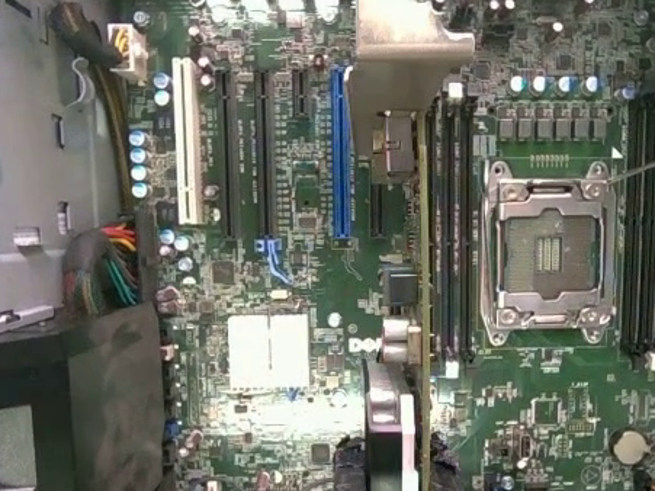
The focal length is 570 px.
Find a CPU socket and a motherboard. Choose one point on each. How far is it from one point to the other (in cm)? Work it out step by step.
CPU socket: at (546, 227), depth ≈ 31.9 cm
Motherboard: at (565, 256), depth ≈ 32.1 cm
Gap in the image plane ≈ 2.0 cm
Depth gap = 32.1 − 31.9 = 0.2 cm
Total distance = √(gap in the image plane² + depth gap²) = √(2.0² + 0.2²) = 2.0 cm
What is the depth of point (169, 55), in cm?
30.5
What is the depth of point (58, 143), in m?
0.252
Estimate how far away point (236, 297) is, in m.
0.321
